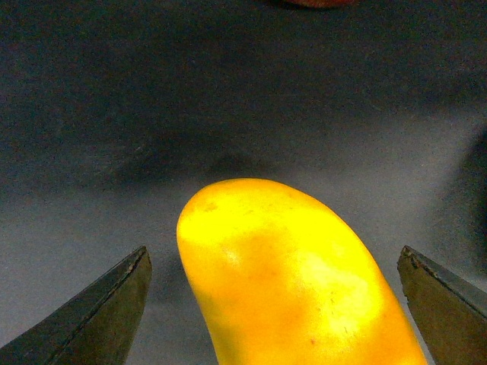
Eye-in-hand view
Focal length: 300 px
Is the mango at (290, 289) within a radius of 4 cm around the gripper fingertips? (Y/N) Y
